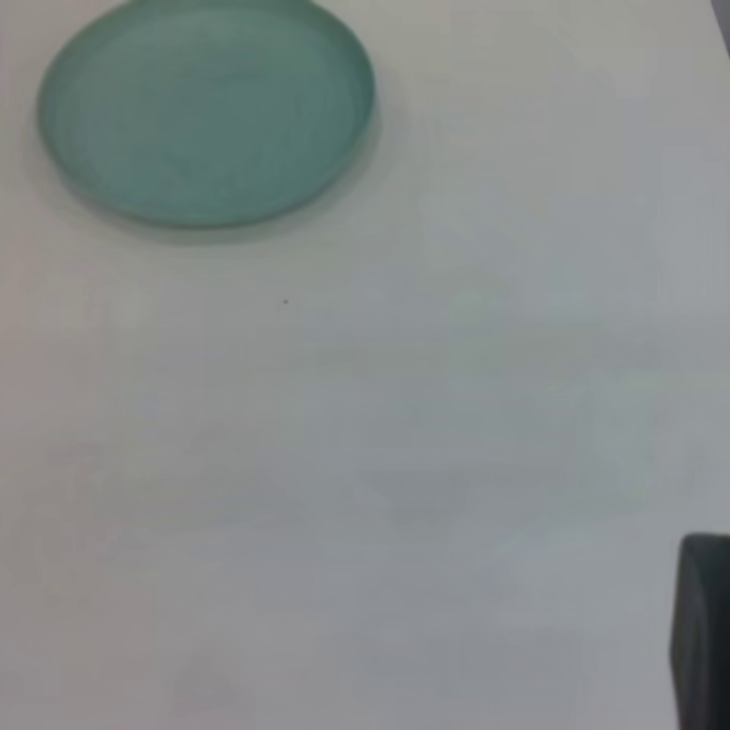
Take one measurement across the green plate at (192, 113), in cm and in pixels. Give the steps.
True size ≈ 20.2 cm
Opposite edges: (38, 113), (370, 113)
Size in the image = 370 − 38 = 332 px
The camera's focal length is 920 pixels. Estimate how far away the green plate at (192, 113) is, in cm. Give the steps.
Depth = focal length × true size / size in the image = 920 × 20.2 / 332 = 56.0 cm
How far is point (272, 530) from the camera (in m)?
0.450
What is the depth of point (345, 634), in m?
0.426
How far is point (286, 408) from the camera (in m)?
0.484
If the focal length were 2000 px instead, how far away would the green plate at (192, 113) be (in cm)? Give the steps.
Depth = focal length × true size / size in the image = 2000 × 20.2 / 332 = 121.7 cm
